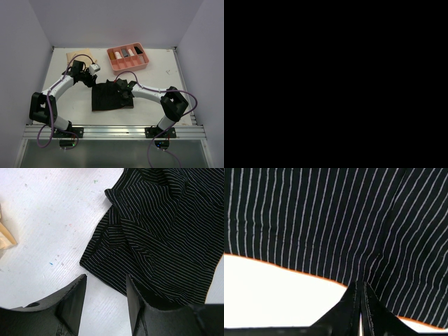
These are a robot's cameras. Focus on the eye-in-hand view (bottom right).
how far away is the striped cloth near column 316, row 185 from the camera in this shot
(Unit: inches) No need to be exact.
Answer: The camera is 5 inches from the striped cloth near column 316, row 185.
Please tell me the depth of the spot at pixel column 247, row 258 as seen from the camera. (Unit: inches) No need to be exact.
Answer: It's roughly 7 inches from the lens.
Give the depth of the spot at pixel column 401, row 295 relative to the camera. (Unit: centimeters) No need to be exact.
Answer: Maybe 16 centimeters.
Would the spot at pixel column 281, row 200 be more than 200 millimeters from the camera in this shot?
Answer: no
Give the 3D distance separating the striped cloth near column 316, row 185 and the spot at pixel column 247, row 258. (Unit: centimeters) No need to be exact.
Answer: About 8 centimeters apart.
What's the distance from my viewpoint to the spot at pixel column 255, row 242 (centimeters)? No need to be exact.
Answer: 17 centimeters or so.
